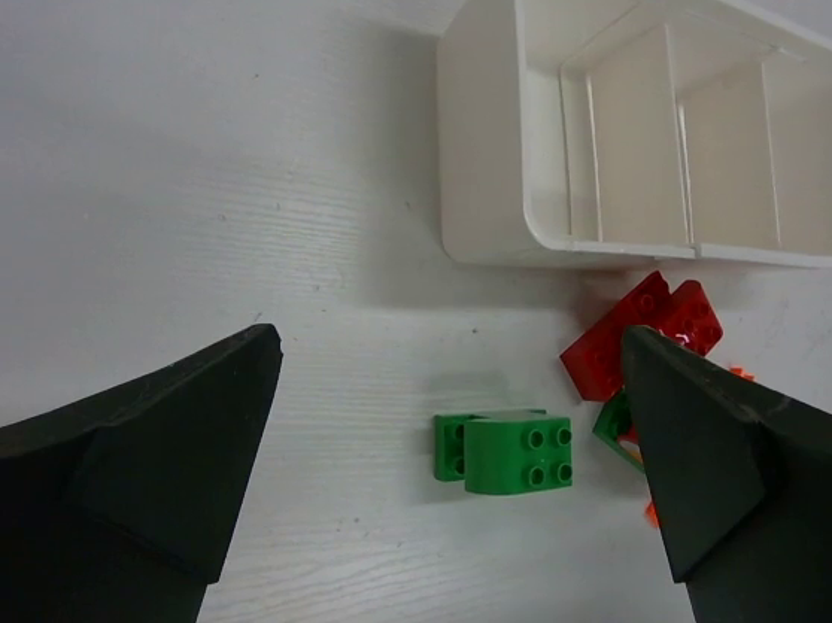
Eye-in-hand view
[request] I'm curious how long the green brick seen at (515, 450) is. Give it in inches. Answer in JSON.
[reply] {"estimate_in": 1.9}
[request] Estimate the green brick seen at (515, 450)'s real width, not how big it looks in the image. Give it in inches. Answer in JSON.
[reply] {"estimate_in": 1.3}
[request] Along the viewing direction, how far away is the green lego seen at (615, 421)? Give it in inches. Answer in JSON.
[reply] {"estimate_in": 13.2}
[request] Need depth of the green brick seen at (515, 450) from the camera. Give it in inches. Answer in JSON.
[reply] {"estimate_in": 10.1}
